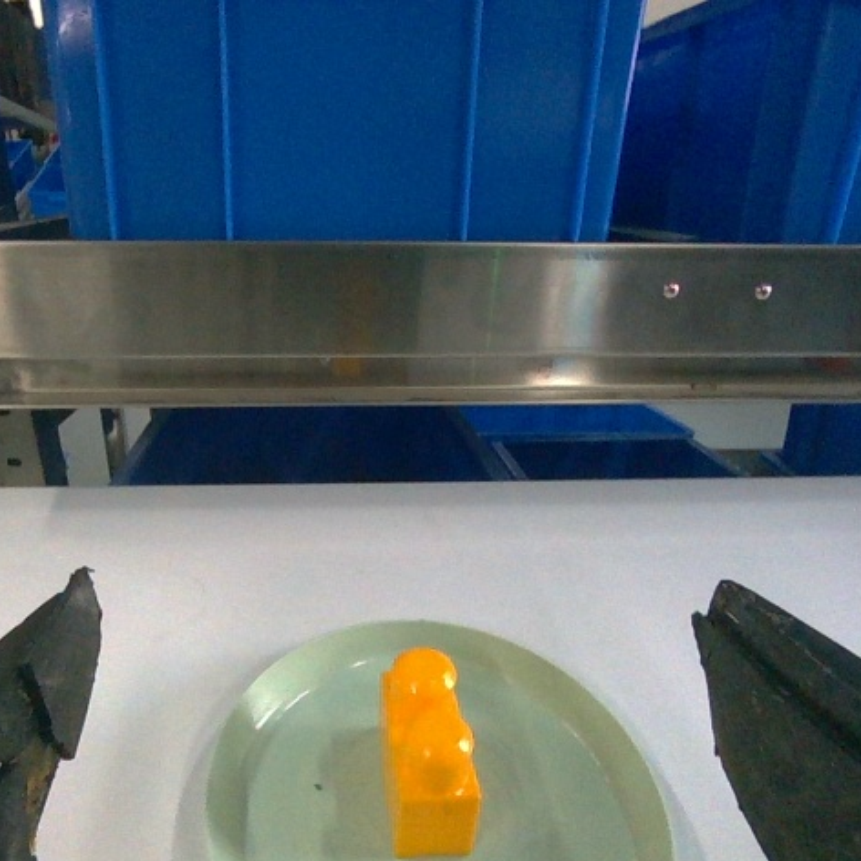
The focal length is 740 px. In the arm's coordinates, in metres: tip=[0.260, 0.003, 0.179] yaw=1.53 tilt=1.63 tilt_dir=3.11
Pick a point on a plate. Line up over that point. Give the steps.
Plate: at (296, 785)
Spot straight below the gripper: below the image
Error right in the image: about -0.021 m
Error up in the image: about 0.130 m
Image right, in the arm's axes = (cos(yaw), sin(yaw)) = (cos(1.53), sin(1.53)) = (0.041, 0.999)
Image up, in the arm's axes = (-sin(yaw), cos(yaw)) = (-0.999, 0.041)
Move = error right * image right + error up * image up = -0.021 * (0.041, 0.999) + 0.130 * (-0.999, 0.041) = (-0.131, -0.016) m
New position = tip + move = (0.260, 0.003) + (-0.131, -0.016) = (0.129, -0.013) m
Length of the move = sqrt((-0.131)^2 + (-0.016)^2) = 0.132 m
Already lined up (within 0.02 m)? 0.132 >= 0.02, so no
